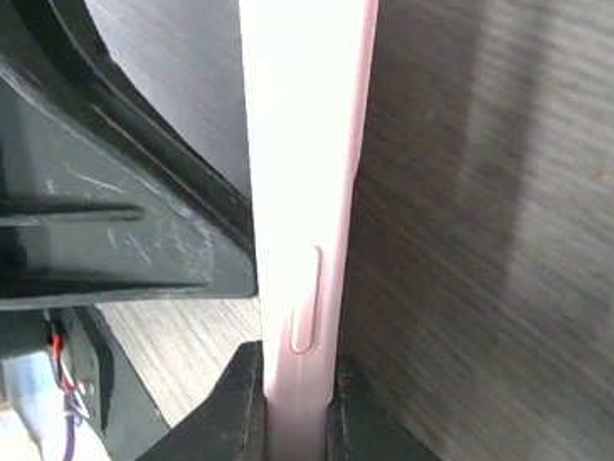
### How far is the spot at pixel <421, 330> from me, looking through this camera in inches? A rough figure will do. Write numbers in words.
Six inches.

### How far away does the spot at pixel <507, 69> sit from the point where this was shot in inches? A rough figure will do. Write numbers in words.
Five inches.

### Need the farther of the spot at pixel <458, 418> and the spot at pixel <231, 411> from the camera.
The spot at pixel <458, 418>.

### For the spot at pixel <335, 202> and the spot at pixel <142, 0>, which is farther from the camera?
The spot at pixel <142, 0>.

### Determine whether the spot at pixel <164, 276> is positioned at a distance of less than 3.4 inches from the camera. Answer yes or no.
No.

